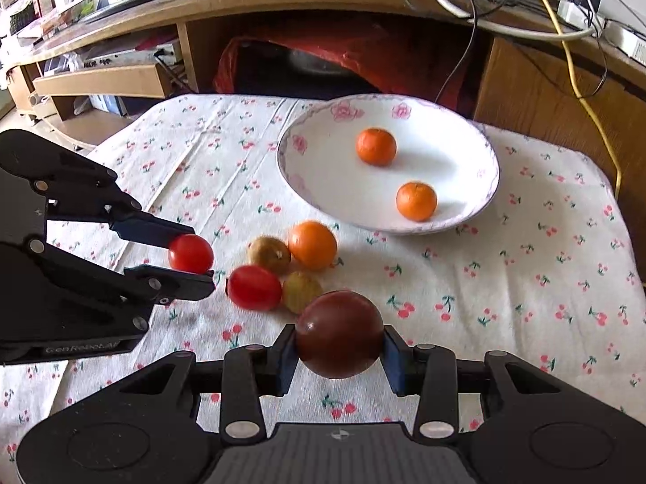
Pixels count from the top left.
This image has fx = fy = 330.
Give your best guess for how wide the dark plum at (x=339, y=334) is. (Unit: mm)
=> approximately 34 mm
